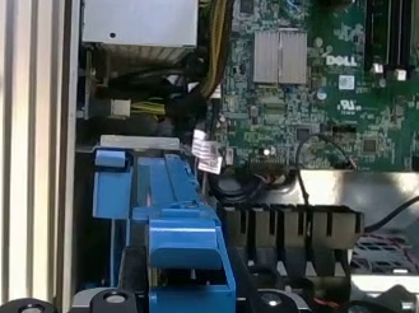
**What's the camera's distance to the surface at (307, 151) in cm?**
44 centimetres.

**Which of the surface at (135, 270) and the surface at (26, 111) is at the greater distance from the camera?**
The surface at (26, 111).

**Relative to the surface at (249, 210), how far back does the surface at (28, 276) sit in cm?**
8 centimetres.

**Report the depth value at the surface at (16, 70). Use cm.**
42 centimetres.

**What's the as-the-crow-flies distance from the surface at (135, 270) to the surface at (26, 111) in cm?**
33 centimetres.

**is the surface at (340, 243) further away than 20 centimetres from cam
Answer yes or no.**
Yes.

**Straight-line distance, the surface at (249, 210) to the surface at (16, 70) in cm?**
23 centimetres.

